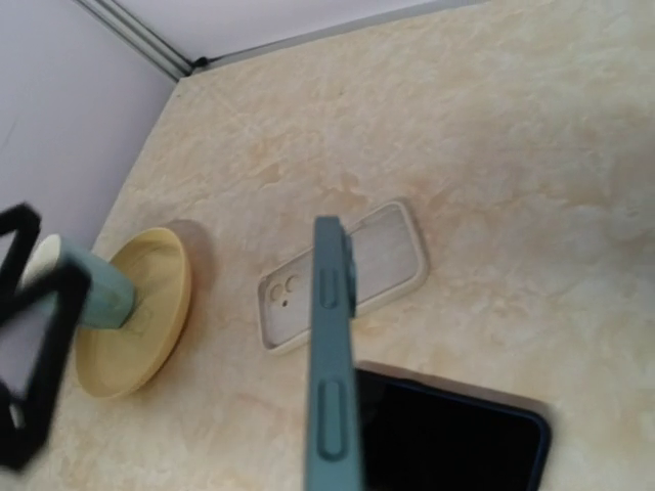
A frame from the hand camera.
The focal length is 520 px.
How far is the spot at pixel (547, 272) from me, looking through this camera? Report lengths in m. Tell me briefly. The spot at pixel (547, 272) lies at roughly 0.311 m from the camera.
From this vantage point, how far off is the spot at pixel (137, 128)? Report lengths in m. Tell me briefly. In camera coordinates, the spot at pixel (137, 128) has a depth of 0.824 m.
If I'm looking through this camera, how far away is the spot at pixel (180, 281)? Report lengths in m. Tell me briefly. The spot at pixel (180, 281) is at a depth of 0.540 m.
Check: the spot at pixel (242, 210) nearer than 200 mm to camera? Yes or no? no
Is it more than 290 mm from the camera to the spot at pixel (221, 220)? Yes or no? yes
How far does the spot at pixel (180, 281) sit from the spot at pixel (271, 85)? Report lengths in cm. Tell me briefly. From the spot at pixel (271, 85) to the spot at pixel (180, 281) it is 26.1 cm.
